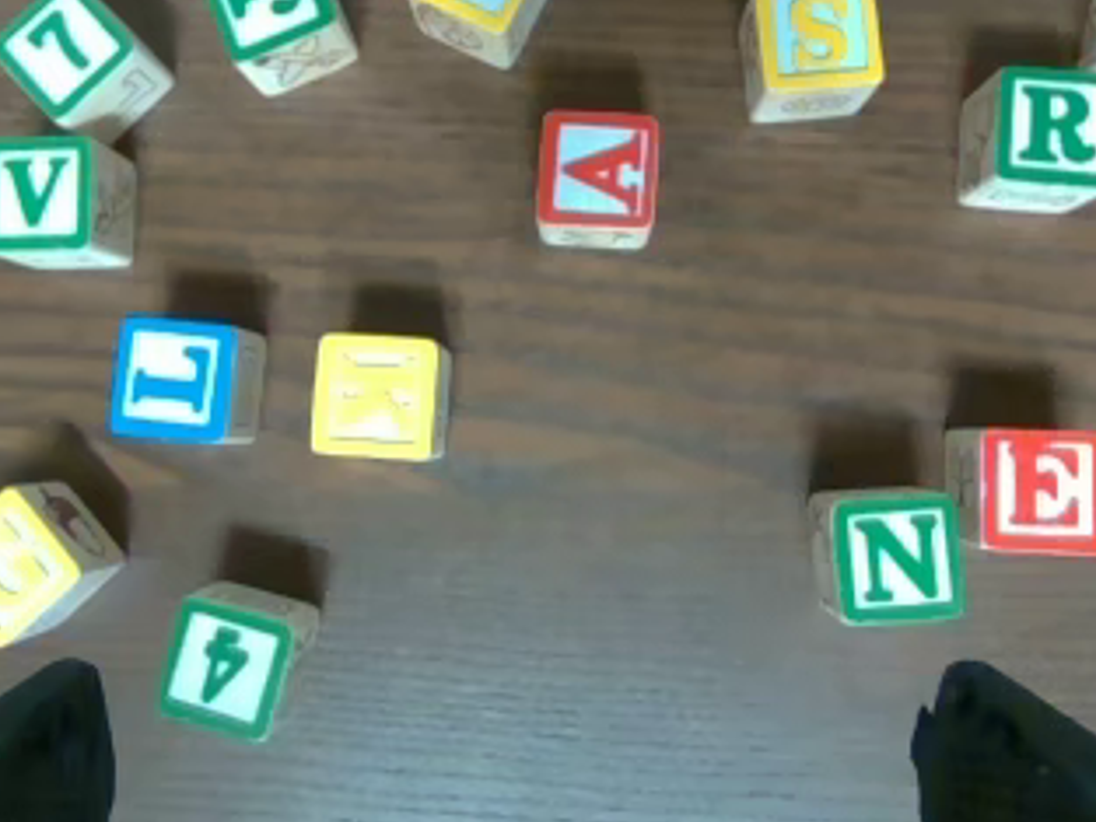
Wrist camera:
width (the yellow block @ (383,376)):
3 cm.
